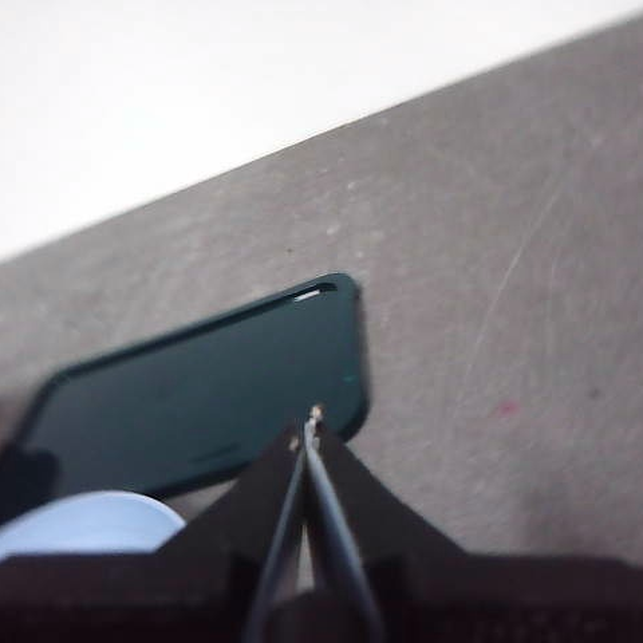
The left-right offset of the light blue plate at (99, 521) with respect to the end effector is 103 millimeters to the left.
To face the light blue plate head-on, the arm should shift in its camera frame down.
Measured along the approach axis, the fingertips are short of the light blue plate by 141 millimeters.
